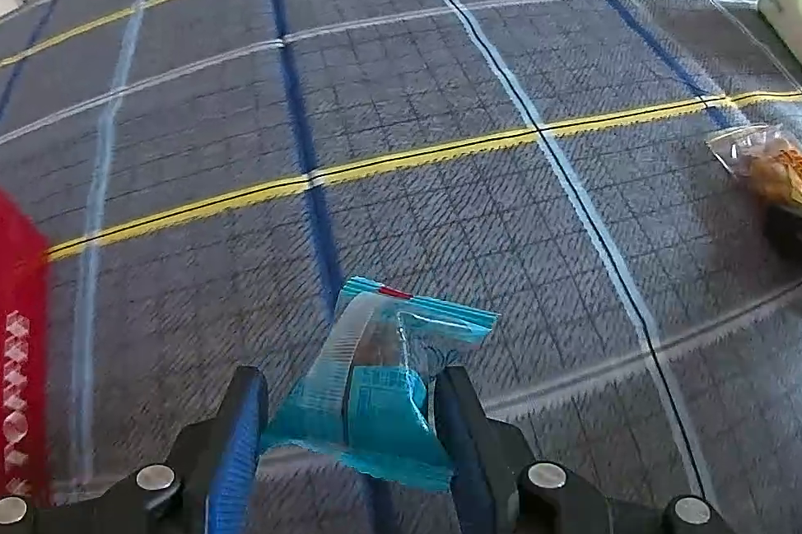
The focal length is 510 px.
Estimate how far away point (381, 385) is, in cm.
10.0
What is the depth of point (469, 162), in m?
0.201
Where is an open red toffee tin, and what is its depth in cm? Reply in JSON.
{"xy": [5, 318], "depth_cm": 15.3}
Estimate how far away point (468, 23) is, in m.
0.255
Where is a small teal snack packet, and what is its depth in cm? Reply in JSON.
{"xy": [380, 383], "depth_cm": 10.0}
